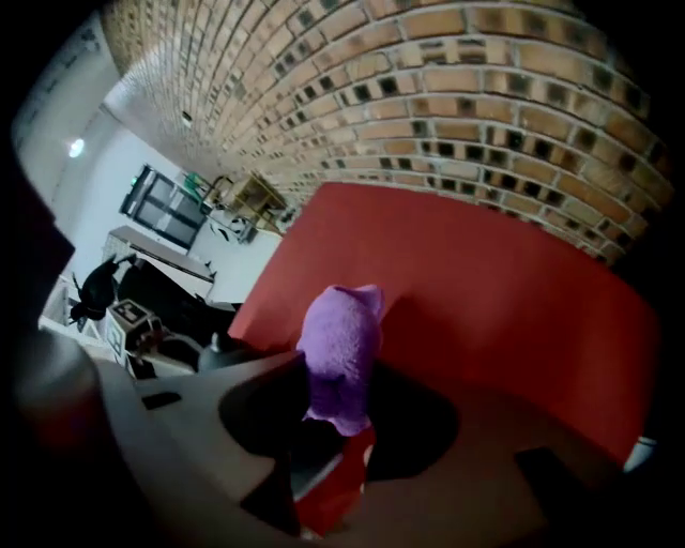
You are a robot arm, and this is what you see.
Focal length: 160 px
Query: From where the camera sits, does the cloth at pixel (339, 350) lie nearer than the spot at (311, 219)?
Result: yes
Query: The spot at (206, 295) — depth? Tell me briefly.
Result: Approximately 197.0 cm.
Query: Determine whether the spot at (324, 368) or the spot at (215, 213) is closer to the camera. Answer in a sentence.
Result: The spot at (324, 368) is closest.
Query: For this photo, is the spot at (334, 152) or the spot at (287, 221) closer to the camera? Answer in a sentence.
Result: The spot at (334, 152) is the nearer one.
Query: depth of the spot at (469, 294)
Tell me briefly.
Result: Depth: 16.2 cm.
